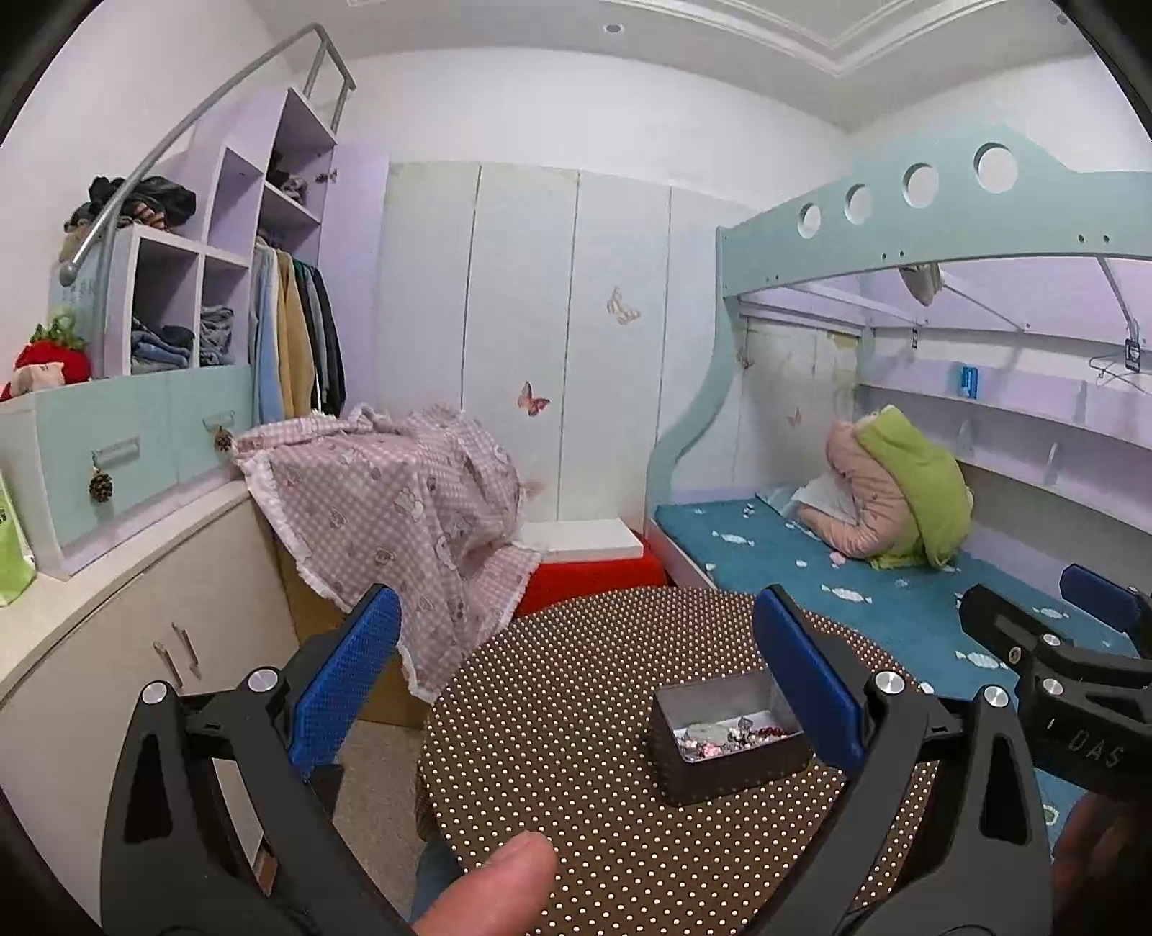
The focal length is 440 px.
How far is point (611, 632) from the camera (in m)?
0.55
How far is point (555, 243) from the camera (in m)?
1.58
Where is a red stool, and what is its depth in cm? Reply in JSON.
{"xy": [554, 583], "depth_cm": 149.9}
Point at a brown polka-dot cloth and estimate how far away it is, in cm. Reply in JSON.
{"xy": [538, 729], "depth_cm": 37.7}
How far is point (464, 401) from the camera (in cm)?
165.6
